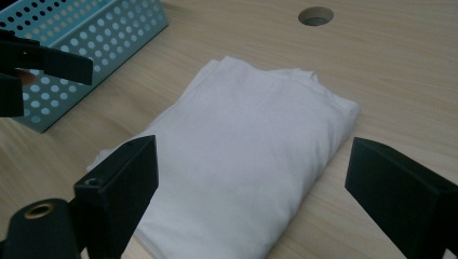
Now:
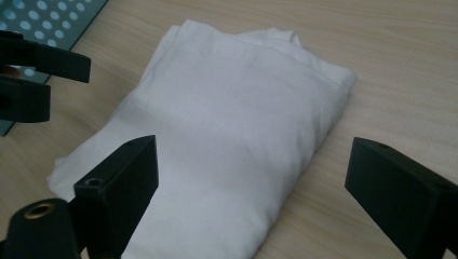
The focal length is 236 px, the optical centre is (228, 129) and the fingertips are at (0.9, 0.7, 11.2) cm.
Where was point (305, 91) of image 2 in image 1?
[322, 113]
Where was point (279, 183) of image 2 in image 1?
[300, 181]
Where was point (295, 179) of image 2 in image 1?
[312, 182]
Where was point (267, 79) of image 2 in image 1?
[292, 103]
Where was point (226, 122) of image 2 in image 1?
[255, 133]
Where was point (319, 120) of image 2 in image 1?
[332, 135]
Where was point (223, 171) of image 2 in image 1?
[251, 170]
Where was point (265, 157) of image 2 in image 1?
[288, 161]
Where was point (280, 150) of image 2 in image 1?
[301, 156]
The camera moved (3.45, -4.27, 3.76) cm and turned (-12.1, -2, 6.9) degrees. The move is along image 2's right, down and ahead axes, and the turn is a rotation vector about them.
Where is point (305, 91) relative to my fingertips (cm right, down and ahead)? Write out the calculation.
Match in image 1: (322, 113)
Lens distortion: small
Corrected for the turn = (322, 113) rotated by (12.1, 2, -6.9) degrees = (330, 48)
Shift in y = 48 - 91 = -43 px
Pixels from centre = 48 - 129 = -81 px
Depth = (focal length × move down - pixels from centre × move ahead) / shift = (236 × (-4.27) - (-81) × 3.76) / (-43) = (-1007.72 - (-304.56)) / (-43) = -703.16 / (-43) = 16.4 cm
Right of the camera = (x - centre x) × depth / focal length = (305 - 228) × 16.4 / 236 = 5.4 cm
Down from the camera = (y - centre y) × depth / focal length = (91 - 129) × 16.4 / 236 = -2.6 cm
Offset = (right, down, depth) - fingertips = (5.4, -2.6, 16.4) - (0.9, 0.7, 11.2) = (4.5, -3.3, 5.2) cm
If I closed now, would that point be between the fingertips? no
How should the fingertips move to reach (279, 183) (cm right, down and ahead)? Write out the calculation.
Match in image 1: (300, 181)
Lens distortion: small
Corrected for the turn = (300, 181) rotated by (12.1, 2, -6.9) degrees = (310, 121)
Shift in y = 121 - 183 = -62 px
Pixels from centre = 121 - 129 = -8 px
Depth = (focal length × move down - pixels from centre × move ahead) / shift = (236 × (-4.27) - (-8) × 3.76) / (-62) = (-1007.72 - (-30.08)) / (-62) = -977.64 / (-62) = 15.8 cm
Right of the camera = (x - centre x) × depth / focal length = (279 - 228) × 15.8 / 236 = 3.4 cm
Down from the camera = (y - centre y) × depth / focal length = (183 - 129) × 15.8 / 236 = 3.6 cm
Offset = (right, down, depth) - fingertips = (3.4, 3.6, 15.8) - (0.9, 0.7, 11.2) = (2.5, 2.9, 4.6) cm
If I closed now, would that point be between the fingertips? no
